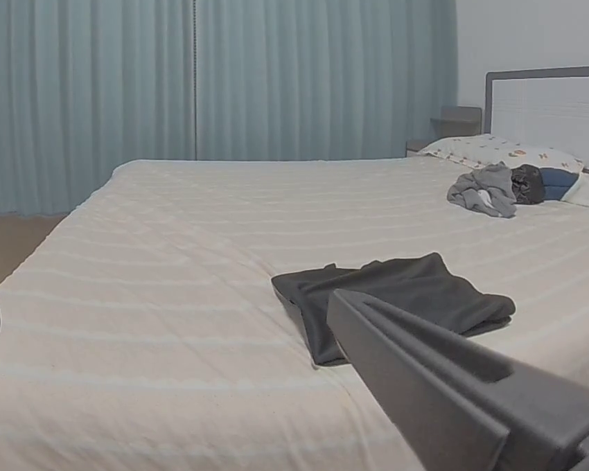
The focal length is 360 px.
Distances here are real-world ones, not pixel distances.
spatial distance the point at (35, 7) to the point at (53, 10) - 0.12 meters
depth of the point at (132, 102) - 1.73 meters
real distance the point at (31, 227) to the point at (38, 114) - 0.67 meters
the point at (118, 111) depth value - 1.72 meters
straight-line distance the point at (94, 178) to the point at (132, 102) - 0.50 meters
depth to the point at (35, 7) - 1.35 meters
the point at (94, 178) camera range - 1.82 meters
